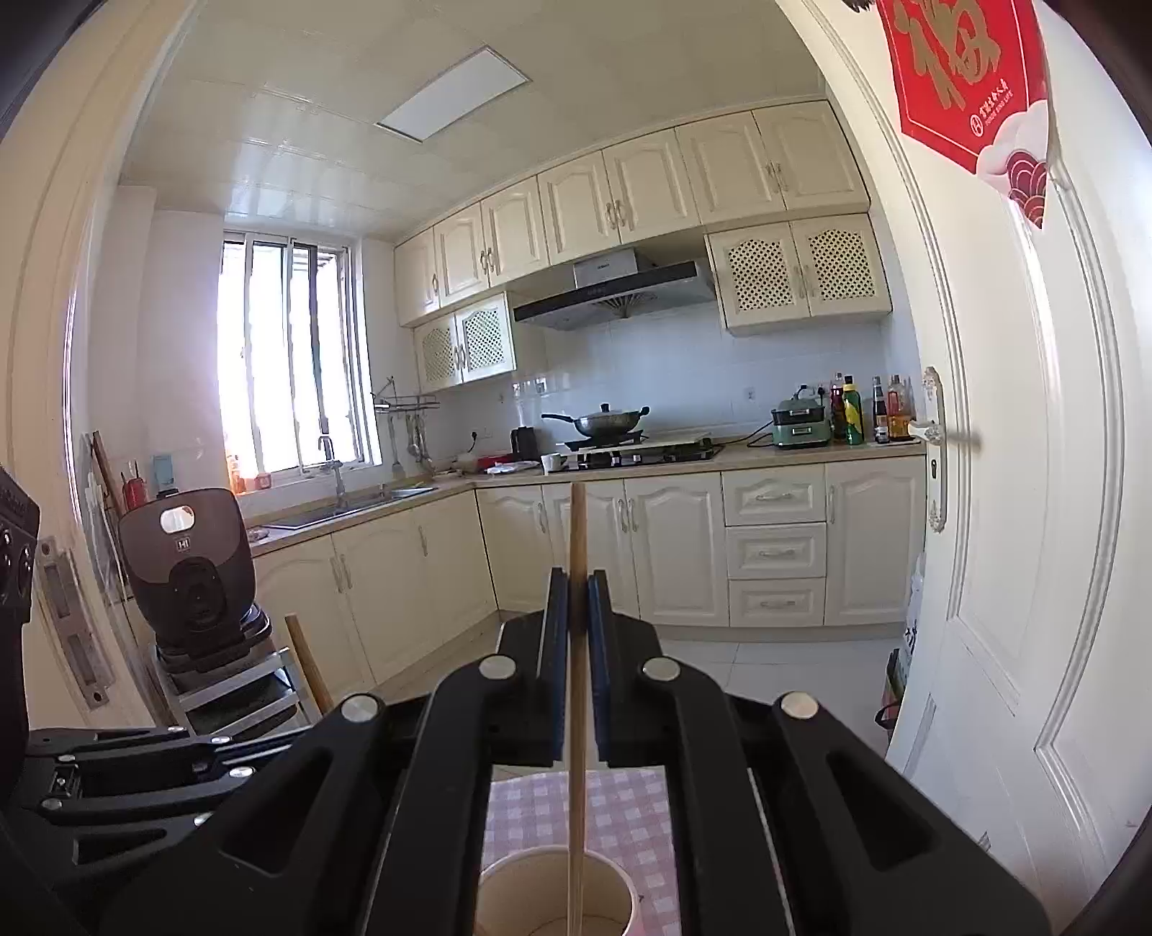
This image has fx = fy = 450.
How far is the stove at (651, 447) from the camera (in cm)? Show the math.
Physical size ≈ 61.9 cm
Edges: (576, 454), (712, 443)
Apparent size = √((712 - 576)² + (454 - 443)²) = 136 px
Depth = focal length · physical size / apparent size = 450 · 61.9 / 136 = 204.8 cm
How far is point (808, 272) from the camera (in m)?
1.533
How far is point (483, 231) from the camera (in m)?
2.102
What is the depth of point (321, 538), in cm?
141.1
